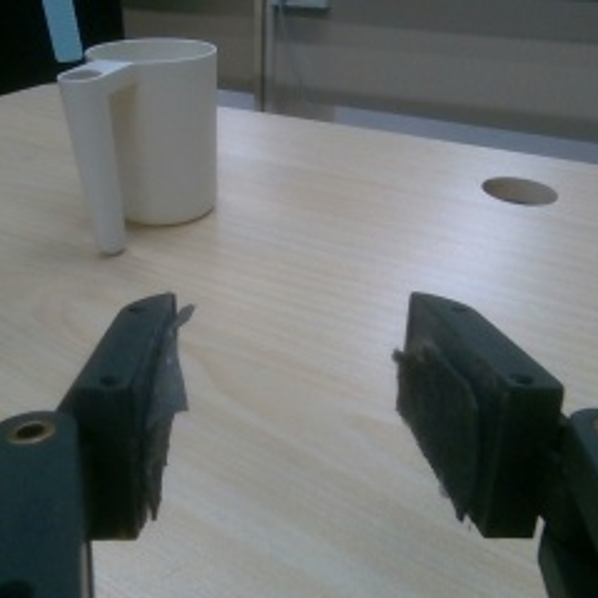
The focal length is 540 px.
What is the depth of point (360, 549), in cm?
16.2
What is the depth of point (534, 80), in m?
1.291
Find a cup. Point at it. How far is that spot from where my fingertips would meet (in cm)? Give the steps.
Where the fingertips would meet: pixel (286, 330), depth ≈ 11.2 cm
Cup: pixel (140, 90), depth ≈ 28.3 cm
Forward = object depth - fingertip depth = 28.3 - 11.2 = 17.1 cm
Right of the fingertips ≈ -6.3 cm
Down from the fingertips ≈ -11.5 cm
Straight-line distance = sqrt(forward^2 + right^2 + down^2) = sqrt(17.1^2 + (-6.3)^2 + (-11.5)^2) = 21.5 cm
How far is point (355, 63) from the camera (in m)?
1.418
